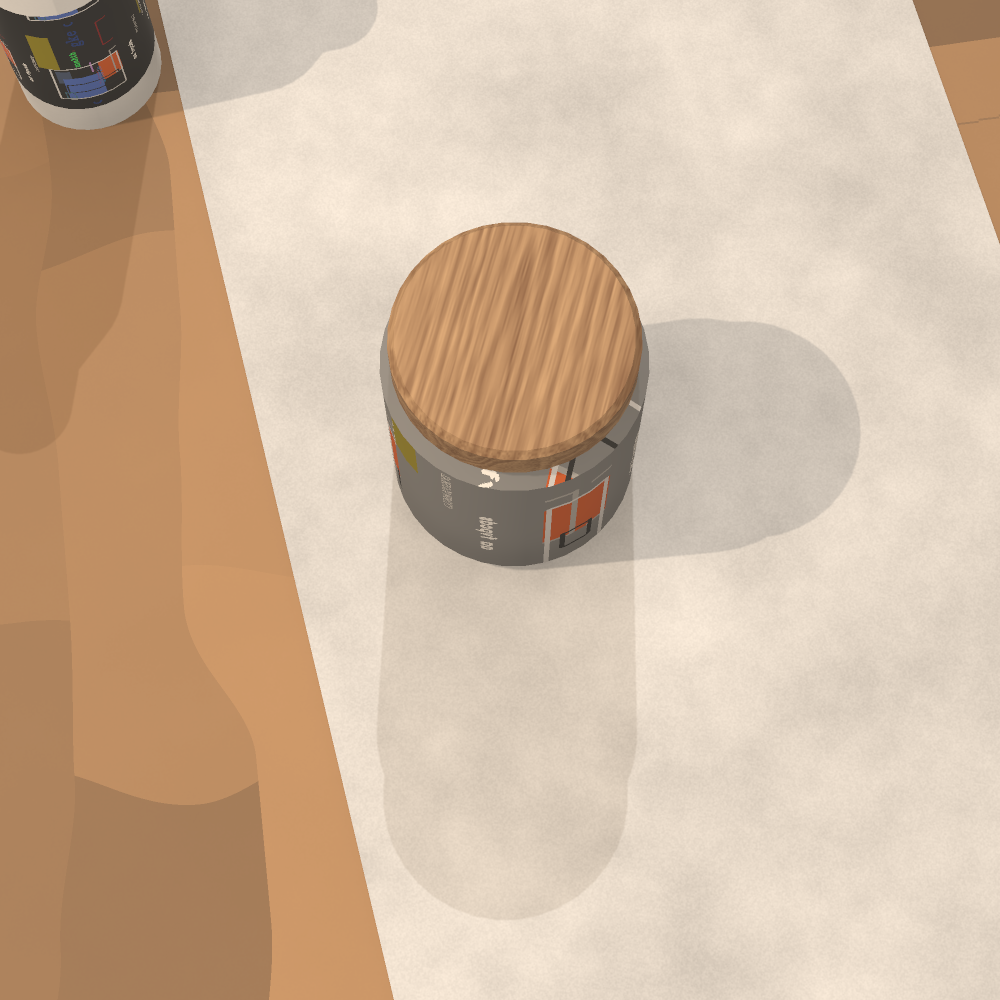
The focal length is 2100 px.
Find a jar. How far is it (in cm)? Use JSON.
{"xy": [514, 392], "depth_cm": 57.8}
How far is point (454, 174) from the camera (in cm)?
71.3
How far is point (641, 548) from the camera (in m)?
0.673
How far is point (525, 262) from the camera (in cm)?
58.9
